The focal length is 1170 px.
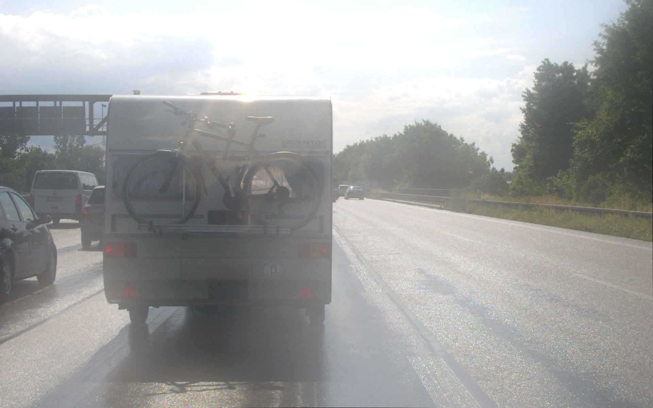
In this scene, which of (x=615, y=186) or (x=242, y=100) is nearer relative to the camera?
(x=242, y=100)

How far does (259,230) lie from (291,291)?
2.52ft

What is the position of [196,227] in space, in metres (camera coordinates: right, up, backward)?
(-1.17, -0.25, -10.64)

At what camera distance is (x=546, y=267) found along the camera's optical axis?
21203 millimetres

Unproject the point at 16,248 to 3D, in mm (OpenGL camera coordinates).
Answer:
(-3831, -599, -14495)

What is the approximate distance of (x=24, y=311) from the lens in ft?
44.0

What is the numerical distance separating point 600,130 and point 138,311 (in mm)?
46431

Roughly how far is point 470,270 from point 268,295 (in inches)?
405

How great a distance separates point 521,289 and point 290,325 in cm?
675

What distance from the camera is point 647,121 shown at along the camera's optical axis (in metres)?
50.9

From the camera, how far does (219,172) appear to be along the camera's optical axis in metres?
10.6

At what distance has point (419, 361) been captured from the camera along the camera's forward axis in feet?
32.9

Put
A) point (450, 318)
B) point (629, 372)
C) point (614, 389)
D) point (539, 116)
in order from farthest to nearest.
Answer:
1. point (539, 116)
2. point (450, 318)
3. point (629, 372)
4. point (614, 389)

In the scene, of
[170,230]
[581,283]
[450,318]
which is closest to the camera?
[170,230]

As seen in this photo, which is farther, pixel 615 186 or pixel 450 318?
pixel 615 186

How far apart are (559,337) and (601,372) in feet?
7.76

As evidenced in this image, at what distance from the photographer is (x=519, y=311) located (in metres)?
13.8

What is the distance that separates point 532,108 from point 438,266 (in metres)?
48.1

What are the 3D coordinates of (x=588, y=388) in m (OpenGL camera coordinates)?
(2.00, -1.41, -8.80)

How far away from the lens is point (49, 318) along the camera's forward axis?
42.4 feet

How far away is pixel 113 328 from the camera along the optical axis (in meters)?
12.0

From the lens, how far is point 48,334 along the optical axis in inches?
455

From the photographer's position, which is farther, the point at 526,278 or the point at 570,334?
the point at 526,278
